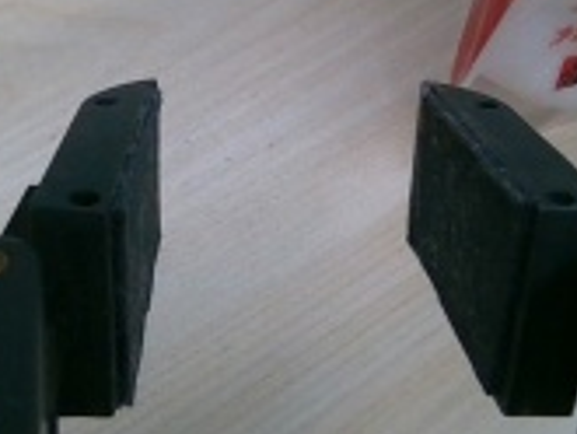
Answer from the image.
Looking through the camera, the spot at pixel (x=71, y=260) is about 0.079 m away.
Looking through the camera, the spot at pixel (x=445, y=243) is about 0.103 m away.
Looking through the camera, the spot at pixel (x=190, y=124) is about 0.172 m away.
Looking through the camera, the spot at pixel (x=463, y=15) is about 0.208 m away.
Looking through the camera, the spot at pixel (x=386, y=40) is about 0.198 m away.
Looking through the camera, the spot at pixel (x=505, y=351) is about 0.088 m away.
